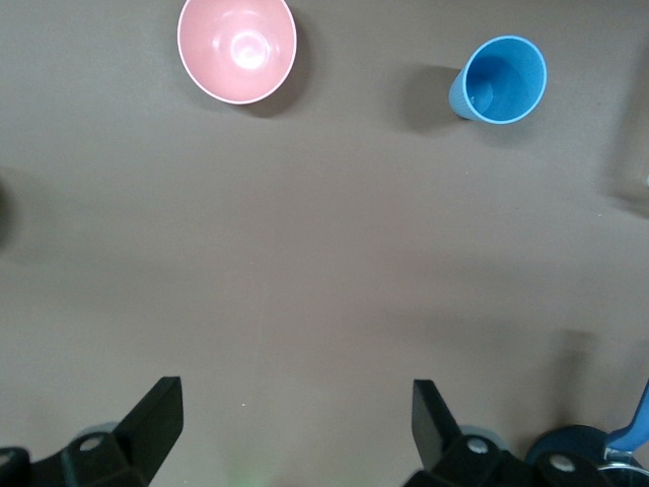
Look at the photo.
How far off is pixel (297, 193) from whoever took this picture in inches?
20.8 in
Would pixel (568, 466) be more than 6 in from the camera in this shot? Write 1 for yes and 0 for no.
0
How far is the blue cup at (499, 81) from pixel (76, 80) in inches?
21.0 in
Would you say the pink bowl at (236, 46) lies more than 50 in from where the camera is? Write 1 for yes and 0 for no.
0
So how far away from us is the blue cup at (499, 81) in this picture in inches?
18.3 in
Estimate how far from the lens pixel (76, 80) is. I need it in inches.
19.9 in
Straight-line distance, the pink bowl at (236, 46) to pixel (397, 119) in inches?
8.6 in
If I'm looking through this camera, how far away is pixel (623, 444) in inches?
19.7 in
